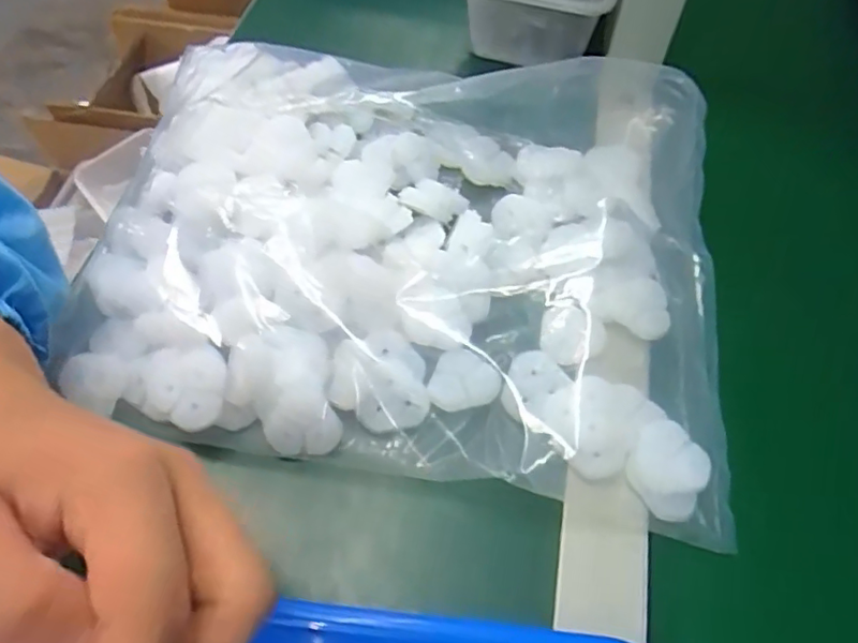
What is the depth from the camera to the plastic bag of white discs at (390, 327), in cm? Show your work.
Opposite edges: (55, 340), (731, 474)
Real size across the line of sight ≈ 38.2 cm
Apparent size = √((731 − 55)² + (474 − 340)²) = 689 px
Focal length ≈ 630 px
Depth = focal length × real size ÷ apparent size = 630 × 38.2 ÷ 689 = 34.9 cm
